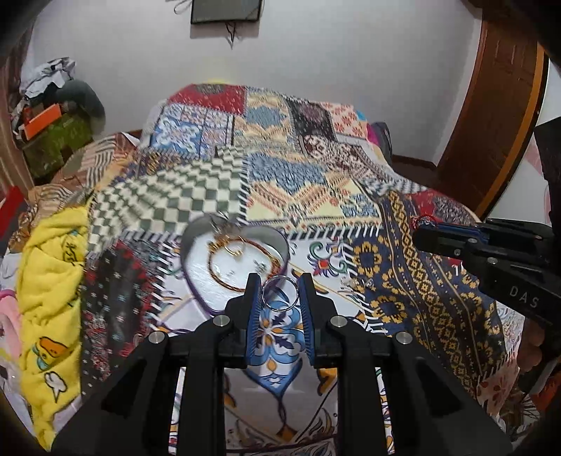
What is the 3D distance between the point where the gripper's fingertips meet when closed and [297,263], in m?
0.09

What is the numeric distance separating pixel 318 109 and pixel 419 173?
160.4cm

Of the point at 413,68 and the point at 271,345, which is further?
the point at 413,68

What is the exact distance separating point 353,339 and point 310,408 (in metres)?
0.11

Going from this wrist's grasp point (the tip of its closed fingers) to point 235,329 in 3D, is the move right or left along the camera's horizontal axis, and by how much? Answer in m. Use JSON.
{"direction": "left", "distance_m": 0.019}

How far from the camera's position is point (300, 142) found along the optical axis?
22.14 inches

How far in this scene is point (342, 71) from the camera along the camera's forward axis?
1.15m

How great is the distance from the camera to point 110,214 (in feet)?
0.80

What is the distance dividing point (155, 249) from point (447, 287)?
35.0 cm

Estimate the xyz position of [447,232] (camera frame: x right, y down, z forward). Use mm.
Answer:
(108, 4, 110)

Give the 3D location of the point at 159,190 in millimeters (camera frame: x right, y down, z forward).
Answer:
(-156, -45, 241)

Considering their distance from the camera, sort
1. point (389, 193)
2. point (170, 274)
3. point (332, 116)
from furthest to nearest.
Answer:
point (332, 116)
point (389, 193)
point (170, 274)

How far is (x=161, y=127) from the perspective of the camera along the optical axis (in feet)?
1.39

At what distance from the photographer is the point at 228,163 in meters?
0.29

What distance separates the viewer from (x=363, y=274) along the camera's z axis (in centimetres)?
22.8

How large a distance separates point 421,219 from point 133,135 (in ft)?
3.26

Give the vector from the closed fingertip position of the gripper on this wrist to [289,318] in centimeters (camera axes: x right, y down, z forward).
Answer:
(0.7, 4.6, 4.6)

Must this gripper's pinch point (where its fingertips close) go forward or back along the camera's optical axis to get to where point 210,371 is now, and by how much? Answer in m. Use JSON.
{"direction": "back", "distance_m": 0.075}

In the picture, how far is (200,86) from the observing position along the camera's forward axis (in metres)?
0.57

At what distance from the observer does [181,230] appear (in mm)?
222

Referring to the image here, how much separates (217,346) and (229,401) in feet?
0.31

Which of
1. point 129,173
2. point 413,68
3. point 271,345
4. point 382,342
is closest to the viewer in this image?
point 382,342

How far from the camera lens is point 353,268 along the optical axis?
230mm

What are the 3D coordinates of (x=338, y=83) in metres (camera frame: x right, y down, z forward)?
(0.392, -0.981, 1.216)

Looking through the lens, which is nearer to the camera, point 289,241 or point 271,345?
point 271,345

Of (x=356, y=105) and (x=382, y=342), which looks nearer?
(x=382, y=342)

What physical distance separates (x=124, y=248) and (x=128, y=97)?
1481 millimetres
